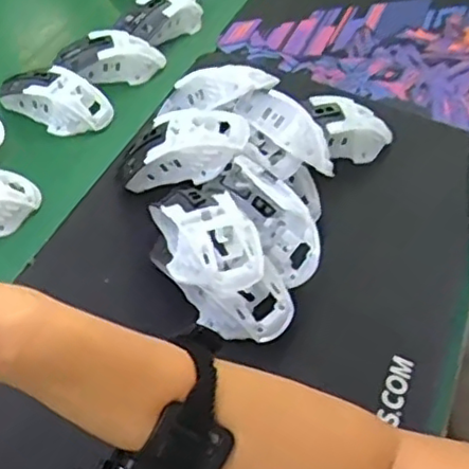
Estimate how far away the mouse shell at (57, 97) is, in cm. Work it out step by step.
Endpoints: (10, 77), (105, 128)
Actual size ≈ 10.4 cm
Apparent size = √((105 − 10)² + (128 − 77)²) = 108 px
Focal length ≈ 670 px
Distance from the camera = focal length × actual size ÷ apparent size = 670 × 10.4 ÷ 108 = 64.5 cm
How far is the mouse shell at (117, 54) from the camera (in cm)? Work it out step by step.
Endpoints: (54, 63), (166, 59)
Actual size ≈ 11.6 cm
Apparent size = √((166 − 54)² + (63 − 59)²) = 112 px
Distance from the camera = focal length × actual size ÷ apparent size = 670 × 11.6 ÷ 112 = 69.4 cm
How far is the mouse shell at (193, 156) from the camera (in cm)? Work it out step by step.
Endpoints: (125, 158), (249, 139)
Actual size ≈ 10.3 cm
Apparent size = √((249 − 125)² + (158 − 139)²) = 125 px
Distance from the camera = focal length × actual size ÷ apparent size = 670 × 10.3 ÷ 125 = 55.2 cm
